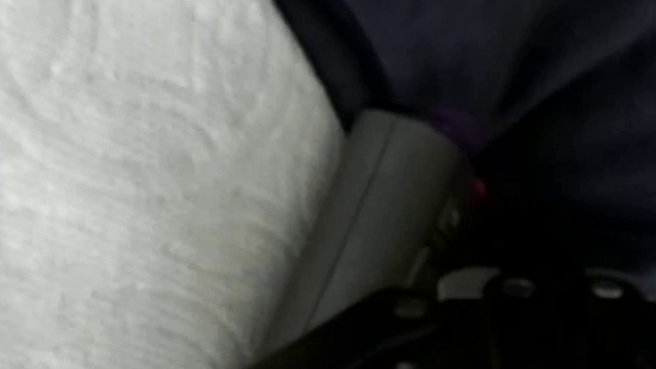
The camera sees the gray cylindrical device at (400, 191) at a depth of 13.9 cm.
